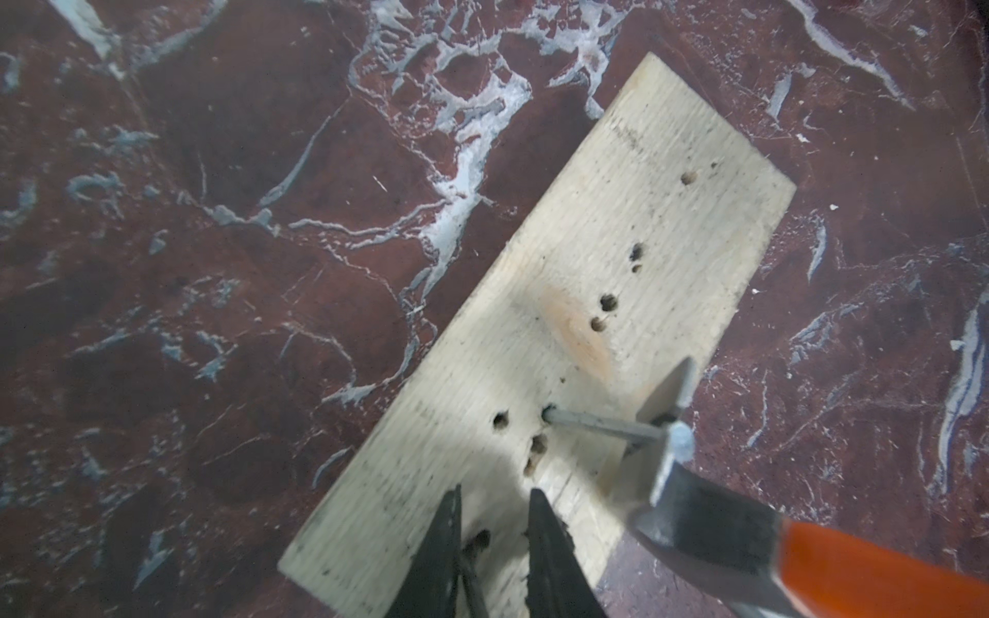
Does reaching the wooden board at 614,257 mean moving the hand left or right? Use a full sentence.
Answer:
The lateral correction needed for the wooden board at 614,257 is to the right.
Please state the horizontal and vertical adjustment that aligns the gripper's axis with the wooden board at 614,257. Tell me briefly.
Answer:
The gripper should go 4.2 centimeters right and 4.8 centimeters up.
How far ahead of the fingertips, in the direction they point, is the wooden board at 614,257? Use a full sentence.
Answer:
To be level with the wooden board at 614,257, the gripper must still advance 5.2 centimeters.
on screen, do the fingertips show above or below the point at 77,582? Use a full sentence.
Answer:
In the image, the fingertips are above the point at 77,582.
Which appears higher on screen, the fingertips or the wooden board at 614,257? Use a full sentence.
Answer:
In the frame, the wooden board at 614,257 appears higher than the fingertips.
